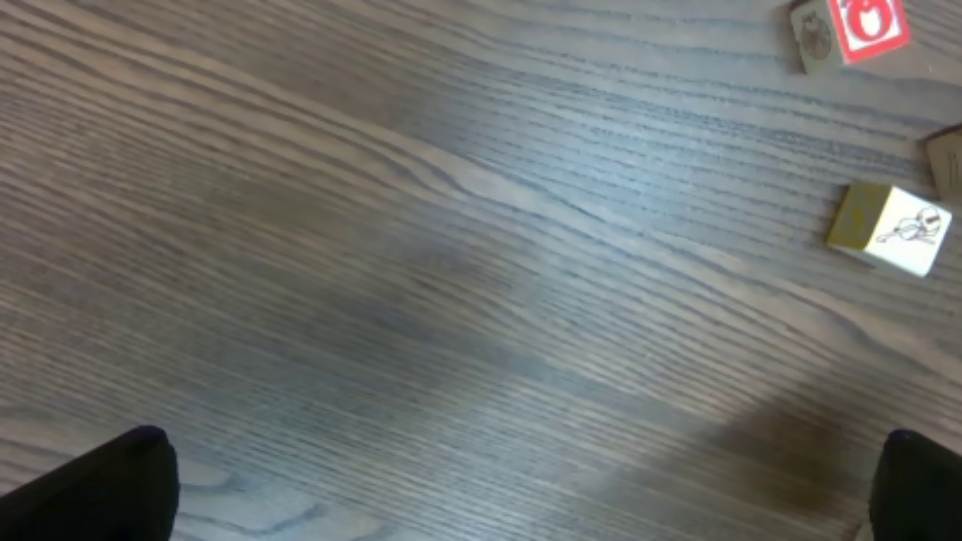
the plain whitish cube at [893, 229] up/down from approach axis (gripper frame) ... down by 1.9 inches
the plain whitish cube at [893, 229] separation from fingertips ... 9.4 inches
